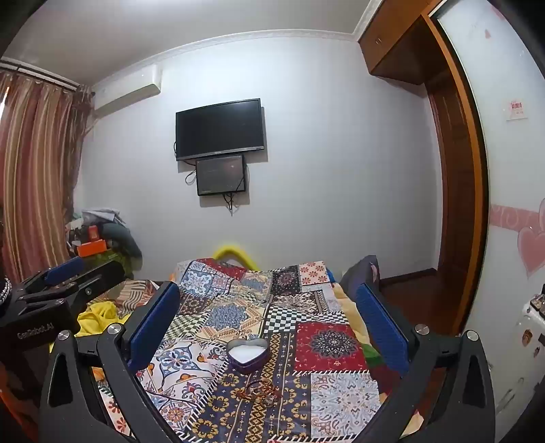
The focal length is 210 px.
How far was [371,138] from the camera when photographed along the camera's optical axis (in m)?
1.542

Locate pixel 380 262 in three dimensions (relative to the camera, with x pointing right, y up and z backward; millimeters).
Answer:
(1056, -335, -1714)

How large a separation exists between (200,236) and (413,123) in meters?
2.276

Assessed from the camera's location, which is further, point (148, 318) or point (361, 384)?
point (361, 384)

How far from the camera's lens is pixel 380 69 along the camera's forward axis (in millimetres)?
1288

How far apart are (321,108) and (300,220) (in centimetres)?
96.9

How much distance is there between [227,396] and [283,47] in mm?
2279

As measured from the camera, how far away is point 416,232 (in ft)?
5.433

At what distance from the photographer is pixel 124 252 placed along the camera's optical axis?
5.331ft

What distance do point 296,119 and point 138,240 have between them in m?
1.779

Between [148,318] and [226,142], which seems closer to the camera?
[148,318]

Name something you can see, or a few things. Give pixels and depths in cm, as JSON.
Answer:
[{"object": "open heart-shaped purple tin", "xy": [247, 353], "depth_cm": 41.1}]

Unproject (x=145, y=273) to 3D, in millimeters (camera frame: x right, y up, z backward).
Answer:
(-1182, -473, -1796)

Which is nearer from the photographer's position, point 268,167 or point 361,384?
point 361,384

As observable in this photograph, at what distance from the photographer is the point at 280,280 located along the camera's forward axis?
98.4 centimetres

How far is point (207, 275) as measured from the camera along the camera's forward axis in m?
0.893

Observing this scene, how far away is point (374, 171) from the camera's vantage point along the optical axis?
158.7 centimetres

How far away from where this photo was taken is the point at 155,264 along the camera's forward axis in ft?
5.827
